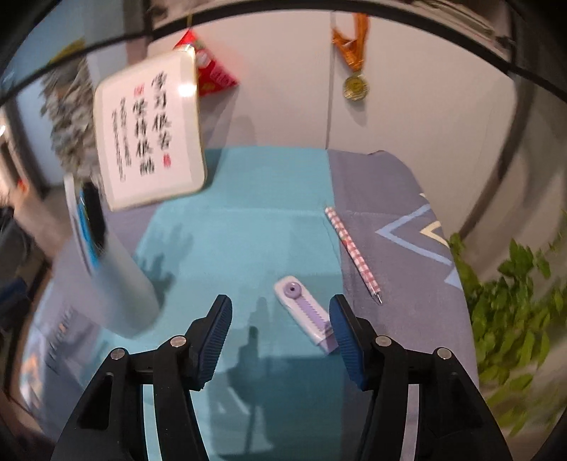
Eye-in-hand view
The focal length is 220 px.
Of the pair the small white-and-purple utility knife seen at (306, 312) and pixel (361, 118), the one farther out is pixel (361, 118).
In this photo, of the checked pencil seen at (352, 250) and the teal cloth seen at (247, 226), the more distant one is the teal cloth.
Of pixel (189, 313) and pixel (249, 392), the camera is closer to pixel (249, 392).
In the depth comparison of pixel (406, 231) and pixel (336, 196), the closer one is pixel (406, 231).
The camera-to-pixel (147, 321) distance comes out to seventeen centimetres.
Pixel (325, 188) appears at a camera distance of thirty centimetres.
